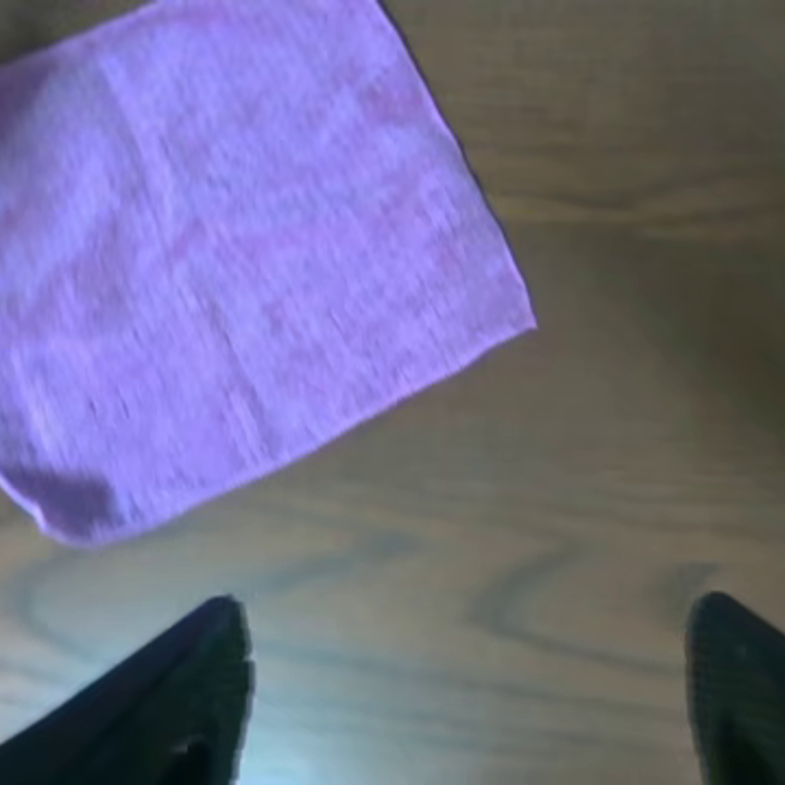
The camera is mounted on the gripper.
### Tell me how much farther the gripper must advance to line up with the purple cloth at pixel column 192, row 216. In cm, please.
32.7 cm.

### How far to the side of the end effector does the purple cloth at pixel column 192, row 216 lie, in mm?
152 mm to the left.

